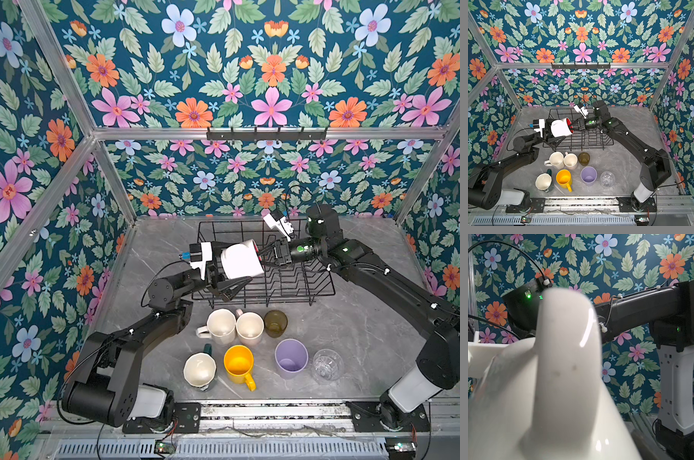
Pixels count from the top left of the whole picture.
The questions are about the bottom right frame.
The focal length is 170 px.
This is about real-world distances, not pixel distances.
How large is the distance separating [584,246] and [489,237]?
439 millimetres

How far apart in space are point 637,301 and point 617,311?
0.160 ft

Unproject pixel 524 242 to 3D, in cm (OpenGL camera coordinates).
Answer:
(-25.7, 44.2, -72.5)

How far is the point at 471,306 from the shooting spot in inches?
28.59

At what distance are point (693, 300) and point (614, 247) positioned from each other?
1.581 ft

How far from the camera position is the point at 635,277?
0.762m

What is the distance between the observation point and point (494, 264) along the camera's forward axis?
738 mm

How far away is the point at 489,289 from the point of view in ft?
2.472

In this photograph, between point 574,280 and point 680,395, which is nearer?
point 680,395

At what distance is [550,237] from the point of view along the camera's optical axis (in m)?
0.725

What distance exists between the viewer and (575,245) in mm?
734

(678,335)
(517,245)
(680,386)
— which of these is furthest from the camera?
(517,245)

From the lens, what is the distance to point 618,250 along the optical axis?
0.743m

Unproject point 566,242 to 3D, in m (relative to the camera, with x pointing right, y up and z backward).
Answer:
(-0.066, 0.423, -0.731)

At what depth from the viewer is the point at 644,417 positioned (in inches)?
31.83

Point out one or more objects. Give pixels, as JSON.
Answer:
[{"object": "handle", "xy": [562, 359]}]

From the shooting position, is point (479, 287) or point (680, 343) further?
point (479, 287)

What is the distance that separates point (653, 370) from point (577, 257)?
55.4 centimetres
